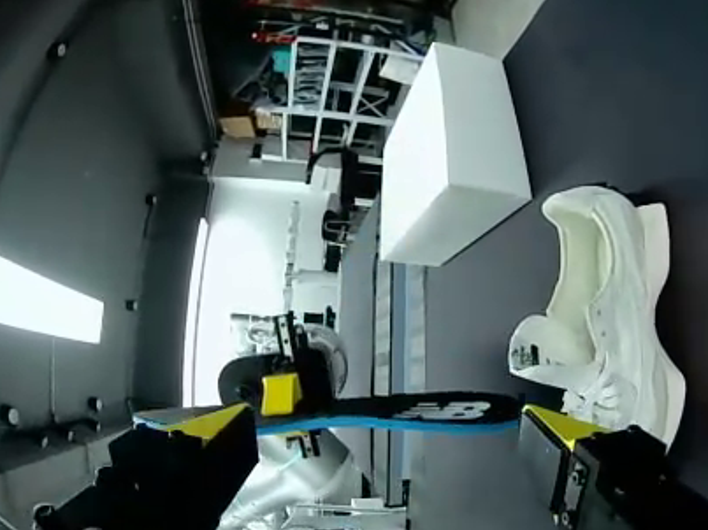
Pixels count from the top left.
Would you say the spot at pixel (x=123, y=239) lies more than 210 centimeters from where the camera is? yes
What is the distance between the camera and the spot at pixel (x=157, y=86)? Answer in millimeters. around 3419 millimeters
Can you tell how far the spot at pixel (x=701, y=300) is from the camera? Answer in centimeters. around 21.0 centimeters
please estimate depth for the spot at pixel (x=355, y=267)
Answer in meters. around 2.075 meters
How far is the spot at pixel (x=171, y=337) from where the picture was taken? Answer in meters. around 4.469 meters
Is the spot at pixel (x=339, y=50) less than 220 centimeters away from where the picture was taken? no
